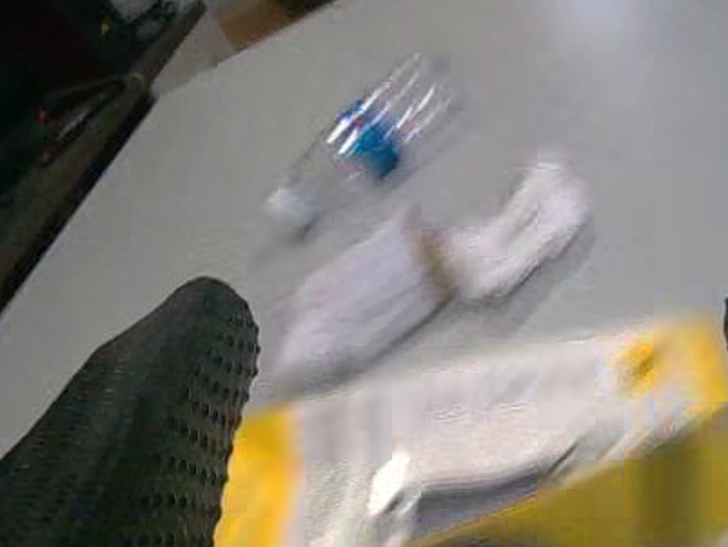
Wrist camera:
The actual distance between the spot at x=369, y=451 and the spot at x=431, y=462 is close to 28 millimeters.
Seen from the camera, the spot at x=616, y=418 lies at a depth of 223 millimeters.
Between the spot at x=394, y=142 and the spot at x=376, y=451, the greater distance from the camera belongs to the spot at x=394, y=142.
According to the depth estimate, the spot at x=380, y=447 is 271 millimeters from the camera.
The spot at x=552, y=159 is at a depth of 406 millimeters.
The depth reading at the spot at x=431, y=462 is 254 millimeters.
